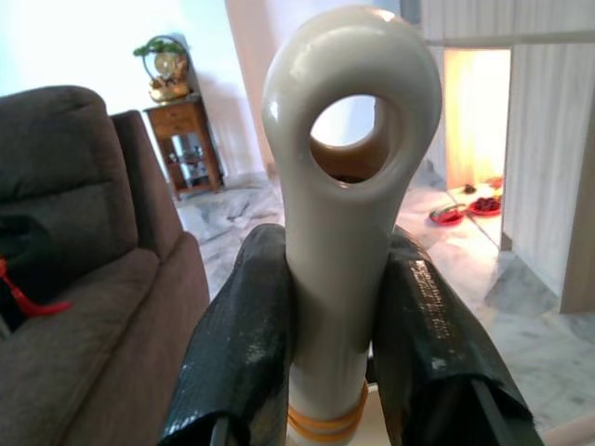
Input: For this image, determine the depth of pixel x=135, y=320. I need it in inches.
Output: 31.8 inches.
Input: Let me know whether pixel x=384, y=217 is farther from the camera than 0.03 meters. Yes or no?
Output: Yes.
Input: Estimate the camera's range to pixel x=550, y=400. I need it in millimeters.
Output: 926 millimeters.
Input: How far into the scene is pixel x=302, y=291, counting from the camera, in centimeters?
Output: 7.4 centimeters.
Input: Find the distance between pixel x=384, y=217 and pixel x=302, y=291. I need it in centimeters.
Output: 2.2 centimeters.
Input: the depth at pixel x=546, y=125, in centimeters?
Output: 110.7 centimeters.
